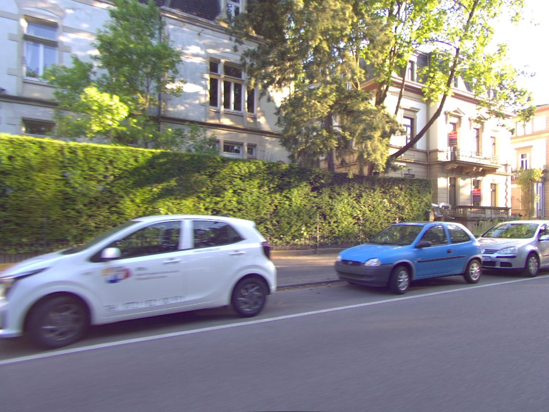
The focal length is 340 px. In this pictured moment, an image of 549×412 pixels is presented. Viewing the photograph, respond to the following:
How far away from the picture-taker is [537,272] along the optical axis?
26.6 feet

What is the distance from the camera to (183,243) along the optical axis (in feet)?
15.3

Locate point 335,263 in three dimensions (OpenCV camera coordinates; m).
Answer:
(1.32, 1.19, 7.18)

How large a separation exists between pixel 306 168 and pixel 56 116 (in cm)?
1039

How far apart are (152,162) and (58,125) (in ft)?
13.0

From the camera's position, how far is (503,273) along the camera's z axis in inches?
307

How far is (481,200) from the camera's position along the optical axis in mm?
26452

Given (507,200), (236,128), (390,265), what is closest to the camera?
(390,265)

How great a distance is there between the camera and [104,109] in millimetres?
10215

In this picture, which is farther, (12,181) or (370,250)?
(12,181)

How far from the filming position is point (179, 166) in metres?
10.5

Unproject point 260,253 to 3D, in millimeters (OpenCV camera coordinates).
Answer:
(-209, 701, 5240)

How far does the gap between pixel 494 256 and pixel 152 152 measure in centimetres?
990

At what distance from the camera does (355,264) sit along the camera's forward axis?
6.79 m

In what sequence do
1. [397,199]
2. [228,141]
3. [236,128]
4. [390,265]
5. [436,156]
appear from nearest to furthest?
[390,265]
[397,199]
[236,128]
[228,141]
[436,156]

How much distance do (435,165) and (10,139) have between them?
23743 mm

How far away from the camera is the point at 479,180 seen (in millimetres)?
26392

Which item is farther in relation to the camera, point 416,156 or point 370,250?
point 416,156

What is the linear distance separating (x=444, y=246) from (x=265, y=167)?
263 inches

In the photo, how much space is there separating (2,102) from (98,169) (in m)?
7.29

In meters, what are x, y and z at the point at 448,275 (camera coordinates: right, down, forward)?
(4.10, 1.56, 7.74)

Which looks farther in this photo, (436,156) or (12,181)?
(436,156)

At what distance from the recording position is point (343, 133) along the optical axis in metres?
12.9
